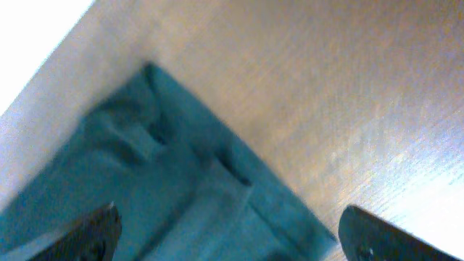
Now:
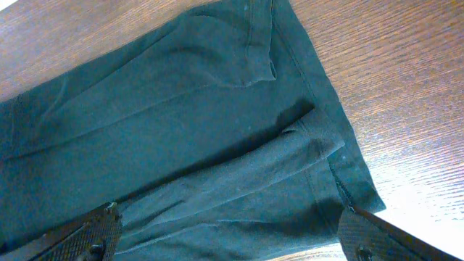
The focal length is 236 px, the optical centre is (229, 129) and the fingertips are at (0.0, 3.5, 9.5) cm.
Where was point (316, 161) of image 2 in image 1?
[237, 213]
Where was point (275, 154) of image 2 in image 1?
[196, 223]
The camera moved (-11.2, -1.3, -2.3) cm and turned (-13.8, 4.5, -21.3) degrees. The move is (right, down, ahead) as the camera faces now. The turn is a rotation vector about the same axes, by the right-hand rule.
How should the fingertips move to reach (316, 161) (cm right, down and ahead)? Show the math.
Match in image 1: (237, 213)
Lens distortion: small
Corrected for the turn = (237, 213) rotated by (13.8, -4.5, 21.3) degrees = (199, 148)
Parallax in x = 199 − 316 = -117 px
Pixels from centre = 199 − 229 = -30 px
Depth = (focal length × move right − pixels from centre × move ahead) / parallax = (236 × (-11.2) − (-30) × (-2.3)) / (-117) = (-2643.2 − 69) / (-117) = -2712.2 / (-117) = 23.2 cm
Right of the camera = (x − centre x) × depth / focal length = (316 − 229) × 23.2 / 236 = 8.6 cm
Down from the camera = (y − centre y) × depth / focal length = (161 − 129) × 23.2 / 236 = 3.1 cm
Offset = (right, down, depth) − fingertips = (8.6, 3.1, 23.2) − (0.0, 3.5, 9.5) = (8.6, -0.4, 13.7) cm
Is that point where the fingertips would close? no
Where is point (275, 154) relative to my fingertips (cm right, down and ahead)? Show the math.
Match in image 1: (196, 223)
Lens distortion: small
Corrected for the turn = (196, 223) rotated by (13.8, -4.5, 21.3) degrees = (159, 143)
Parallax in x = 159 − 275 = -116 px
Pixels from centre = 159 − 229 = -70 px
Depth = (focal length × move right − pixels from centre × move ahead) / parallax = (236 × (-11.2) − (-70) × (-2.3)) / (-116) = (-2643.2 − 161) / (-116) = -2804.2 / (-116) = 24.2 cm
Right of the camera = (x − centre x) × depth / focal length = (275 − 229) × 24.2 / 236 = 4.7 cm
Down from the camera = (y − centre y) × depth / focal length = (154 − 129) × 24.2 / 236 = 2.6 cm
Offset = (right, down, depth) − fingertips = (4.7, 2.6, 24.2) − (0.0, 3.5, 9.5) = (4.7, -0.9, 14.7) cm
Is that point where the fingertips would close? no
